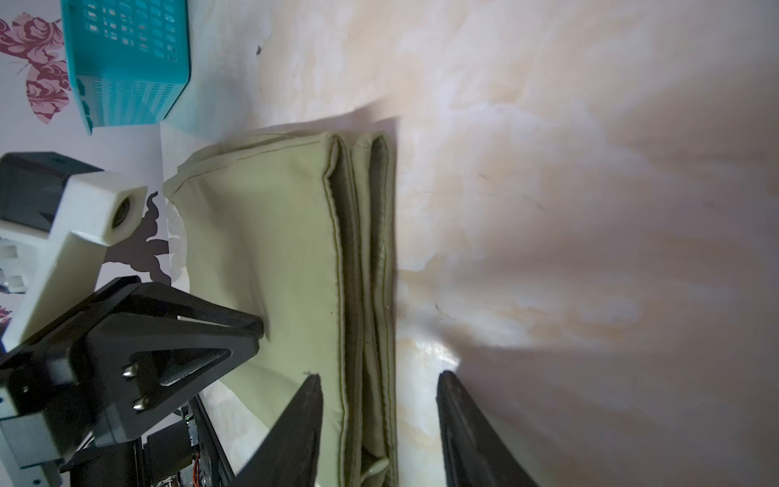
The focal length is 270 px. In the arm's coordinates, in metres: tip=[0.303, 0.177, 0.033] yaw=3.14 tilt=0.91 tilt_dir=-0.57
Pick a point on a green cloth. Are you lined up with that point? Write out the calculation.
Green cloth: at (282, 201)
Going straight down, the gripper lands at: (417, 363)
Gap right in the picture: about -0.078 m
Gap up in the picture: about 0.064 m
Picture right, in the arm's axes = (cos(yaw), sin(yaw)) = (cos(3.14), sin(3.14)) = (-1.000, 0.002)
Picture up, in the arm's axes = (-sin(yaw), cos(yaw)) = (-0.002, -1.000)
Move = gap right * picture right + gap up * picture up = -0.078 * (-1.000, 0.002) + 0.064 * (-0.002, -1.000) = (0.078, -0.064) m
Goal = tip + move = (0.303, 0.177) + (0.078, -0.064) = (0.381, 0.113) m
Length of the move = sqrt(0.078^2 + (-0.064)^2) = 0.101 m
Lined up (within 0.02 m)? 0.101 >= 0.02, so no
